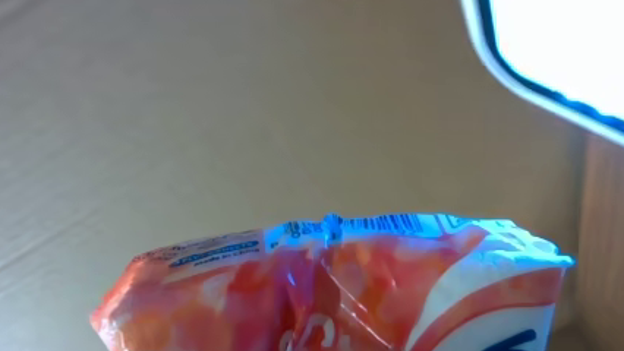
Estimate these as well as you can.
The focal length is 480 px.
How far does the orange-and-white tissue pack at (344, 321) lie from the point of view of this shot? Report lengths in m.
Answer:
~0.069 meters.
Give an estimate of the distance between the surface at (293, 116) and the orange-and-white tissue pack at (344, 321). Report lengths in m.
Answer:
~0.175 meters.
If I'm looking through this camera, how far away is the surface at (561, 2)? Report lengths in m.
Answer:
~0.101 meters.
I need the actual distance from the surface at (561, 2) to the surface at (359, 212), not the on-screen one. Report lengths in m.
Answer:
~0.227 meters.
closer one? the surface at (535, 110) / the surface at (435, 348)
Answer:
The surface at (435, 348).
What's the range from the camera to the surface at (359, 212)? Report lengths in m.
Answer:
~0.318 meters.
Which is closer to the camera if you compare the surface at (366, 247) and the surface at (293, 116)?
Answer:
The surface at (366, 247).
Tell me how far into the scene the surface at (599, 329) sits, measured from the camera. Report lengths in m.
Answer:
~0.585 meters.
